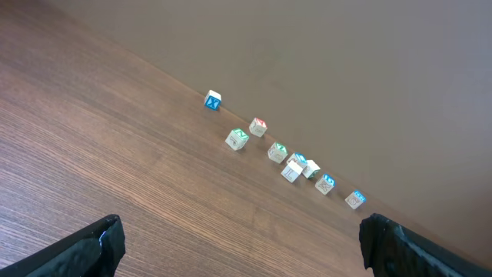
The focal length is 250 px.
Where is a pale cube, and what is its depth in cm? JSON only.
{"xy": [356, 198], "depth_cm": 57.5}
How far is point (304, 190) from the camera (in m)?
0.517
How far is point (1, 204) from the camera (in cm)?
20.7
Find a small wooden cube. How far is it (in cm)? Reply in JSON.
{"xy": [236, 139], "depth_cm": 48.6}
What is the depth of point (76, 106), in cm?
34.3
